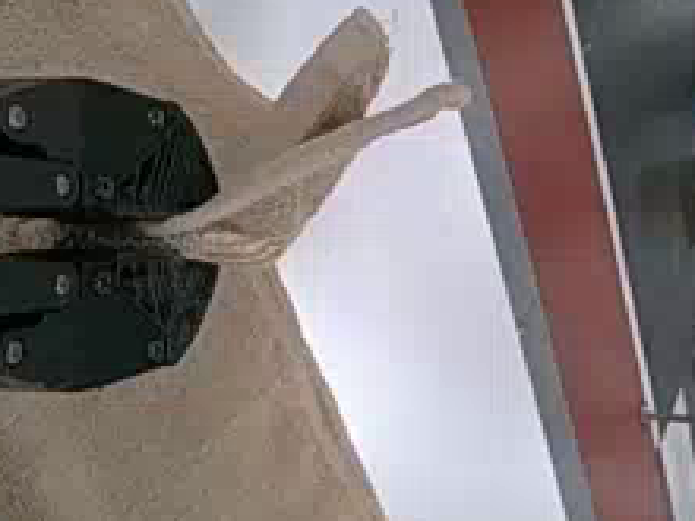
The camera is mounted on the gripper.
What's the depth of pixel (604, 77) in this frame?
About 322.1 cm from the camera.
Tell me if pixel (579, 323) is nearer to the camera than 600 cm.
yes
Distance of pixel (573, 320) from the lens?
The camera is 292.4 cm from pixel (573, 320).
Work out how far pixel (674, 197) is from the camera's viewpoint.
Close to 403.1 cm.
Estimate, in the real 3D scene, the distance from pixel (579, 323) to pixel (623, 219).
Somewhere around 73.1 cm.
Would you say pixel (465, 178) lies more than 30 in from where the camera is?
no
